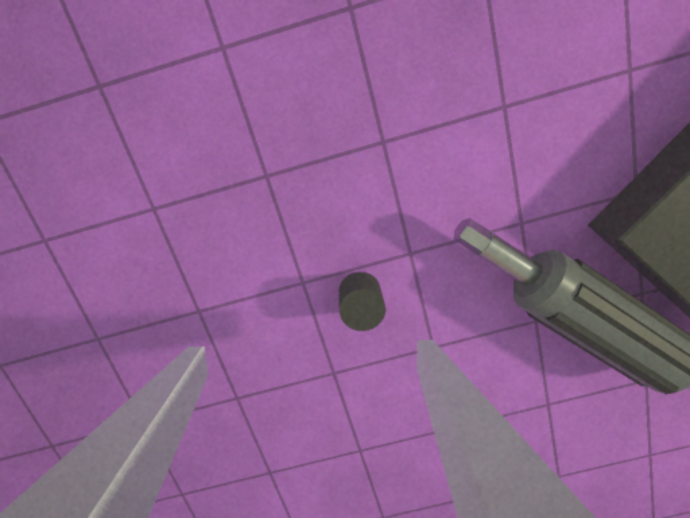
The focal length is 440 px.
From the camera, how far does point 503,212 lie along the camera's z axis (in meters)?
0.16

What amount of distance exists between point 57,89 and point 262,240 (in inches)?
3.24

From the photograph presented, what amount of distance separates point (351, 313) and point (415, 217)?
0.04m

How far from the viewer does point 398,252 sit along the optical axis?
168mm

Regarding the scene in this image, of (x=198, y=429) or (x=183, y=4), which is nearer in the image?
(x=183, y=4)

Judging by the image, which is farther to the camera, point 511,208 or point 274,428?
point 274,428

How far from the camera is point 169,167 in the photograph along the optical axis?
0.15 metres

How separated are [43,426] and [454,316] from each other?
18.1 cm

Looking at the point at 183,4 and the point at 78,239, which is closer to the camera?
the point at 183,4

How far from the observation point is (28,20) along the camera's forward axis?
13.8 centimetres

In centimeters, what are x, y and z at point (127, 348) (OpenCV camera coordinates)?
(-8.8, 3.6, 17.9)

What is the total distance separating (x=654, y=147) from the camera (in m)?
0.16

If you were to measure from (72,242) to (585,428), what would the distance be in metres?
0.23

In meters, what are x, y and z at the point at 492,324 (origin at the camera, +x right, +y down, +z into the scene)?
(0.060, 0.027, 0.180)

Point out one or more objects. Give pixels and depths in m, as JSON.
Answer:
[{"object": "screwdriver", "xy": [589, 310], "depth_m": 0.151}, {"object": "cap", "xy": [361, 301], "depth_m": 0.156}]

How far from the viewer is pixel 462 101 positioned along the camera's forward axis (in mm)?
150

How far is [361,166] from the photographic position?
0.514 feet

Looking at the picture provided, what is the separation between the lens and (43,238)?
16.2cm
